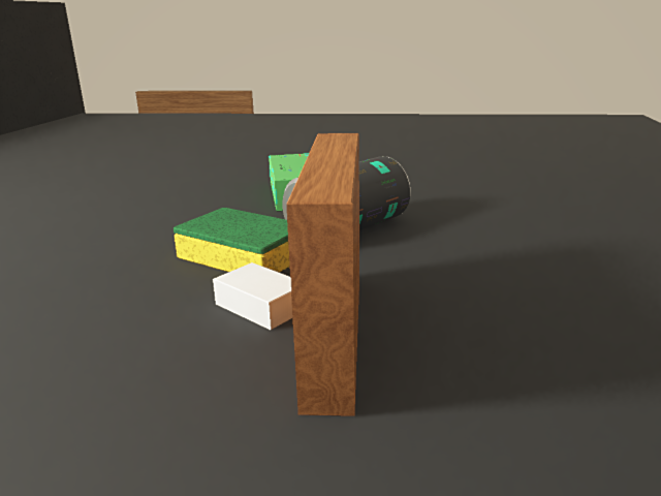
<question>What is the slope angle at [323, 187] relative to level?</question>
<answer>0°</answer>
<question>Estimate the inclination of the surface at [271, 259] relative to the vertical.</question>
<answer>1°</answer>
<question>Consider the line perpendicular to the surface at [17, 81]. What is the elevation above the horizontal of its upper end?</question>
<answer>0°</answer>
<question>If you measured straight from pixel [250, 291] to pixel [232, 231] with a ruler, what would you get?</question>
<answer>10 centimetres</answer>
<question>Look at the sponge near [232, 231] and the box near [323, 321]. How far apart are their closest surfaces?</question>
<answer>4 centimetres</answer>
